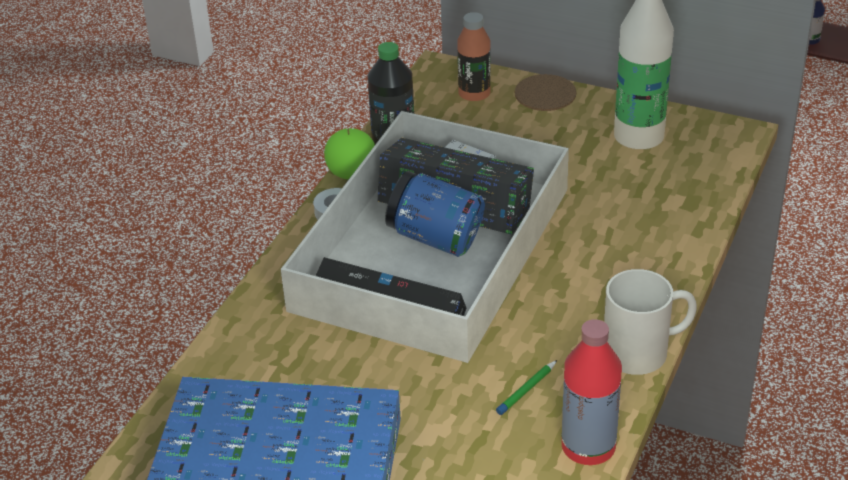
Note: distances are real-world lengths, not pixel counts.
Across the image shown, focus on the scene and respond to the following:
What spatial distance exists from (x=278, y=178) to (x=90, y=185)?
1.501 ft

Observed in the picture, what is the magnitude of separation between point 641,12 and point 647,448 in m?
1.061

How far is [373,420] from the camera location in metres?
1.685

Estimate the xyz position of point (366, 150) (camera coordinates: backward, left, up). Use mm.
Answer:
(-2086, 83, 130)

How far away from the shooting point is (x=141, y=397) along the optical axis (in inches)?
115.99

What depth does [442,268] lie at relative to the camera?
77.22 inches

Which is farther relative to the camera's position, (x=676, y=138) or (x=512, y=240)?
(x=676, y=138)

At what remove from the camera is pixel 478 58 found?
7.283 ft

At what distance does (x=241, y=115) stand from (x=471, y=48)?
1.592 meters

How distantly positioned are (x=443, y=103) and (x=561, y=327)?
0.537 meters

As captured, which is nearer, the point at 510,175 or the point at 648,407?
the point at 648,407

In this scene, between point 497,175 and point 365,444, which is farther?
point 497,175

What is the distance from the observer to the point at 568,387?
1.629 metres

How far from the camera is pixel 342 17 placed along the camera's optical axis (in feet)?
13.310

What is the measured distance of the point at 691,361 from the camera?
270.3cm

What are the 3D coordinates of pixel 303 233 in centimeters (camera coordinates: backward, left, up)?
(-203.4, 17.0, 0.9)

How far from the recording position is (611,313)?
1.761m
